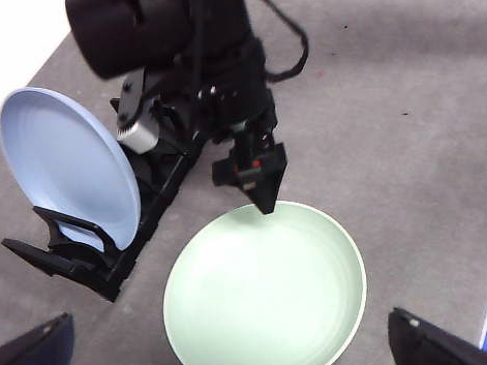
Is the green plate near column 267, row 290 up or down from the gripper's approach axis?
Down

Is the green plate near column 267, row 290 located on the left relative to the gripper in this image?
No

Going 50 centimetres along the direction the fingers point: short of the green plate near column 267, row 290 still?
No

